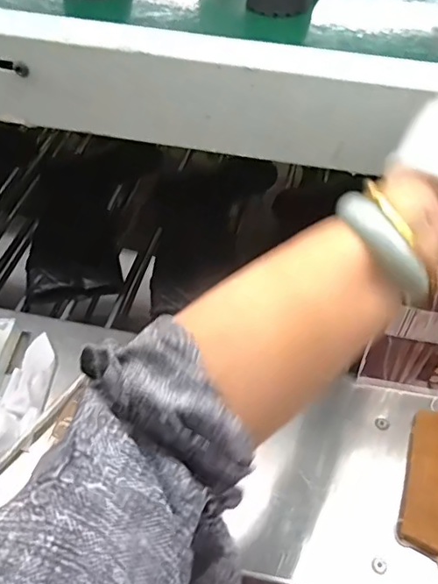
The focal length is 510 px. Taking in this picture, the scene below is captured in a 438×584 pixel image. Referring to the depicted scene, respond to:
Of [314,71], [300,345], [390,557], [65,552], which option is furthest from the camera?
[390,557]

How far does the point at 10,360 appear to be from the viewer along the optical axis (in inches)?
24.29

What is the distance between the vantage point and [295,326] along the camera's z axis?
0.267 m

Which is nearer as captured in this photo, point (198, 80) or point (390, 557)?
point (198, 80)

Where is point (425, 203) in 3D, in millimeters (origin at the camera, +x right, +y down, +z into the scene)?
(110, -47, 271)

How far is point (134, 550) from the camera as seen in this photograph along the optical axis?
205 millimetres

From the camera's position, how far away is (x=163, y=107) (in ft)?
1.409

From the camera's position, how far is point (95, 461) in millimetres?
224

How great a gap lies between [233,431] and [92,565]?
9.0 cm

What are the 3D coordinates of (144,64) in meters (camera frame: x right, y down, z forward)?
(-0.057, -0.176, 0.405)

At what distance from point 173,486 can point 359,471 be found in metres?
0.607

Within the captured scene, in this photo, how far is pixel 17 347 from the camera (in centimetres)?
63.0

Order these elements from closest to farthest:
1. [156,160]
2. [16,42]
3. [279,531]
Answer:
[16,42], [279,531], [156,160]

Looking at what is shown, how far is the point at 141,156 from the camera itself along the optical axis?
0.901 metres

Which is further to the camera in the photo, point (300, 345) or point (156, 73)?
point (156, 73)

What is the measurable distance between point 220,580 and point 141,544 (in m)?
0.061

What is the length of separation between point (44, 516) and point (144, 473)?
4.7 cm

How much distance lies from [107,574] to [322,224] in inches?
7.96

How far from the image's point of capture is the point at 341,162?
41.8 cm

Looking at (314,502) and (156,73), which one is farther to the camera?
(314,502)

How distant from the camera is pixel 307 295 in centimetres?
27.0

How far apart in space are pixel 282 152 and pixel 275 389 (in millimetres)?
228

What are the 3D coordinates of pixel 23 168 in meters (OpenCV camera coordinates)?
(-0.338, -0.212, 0.907)
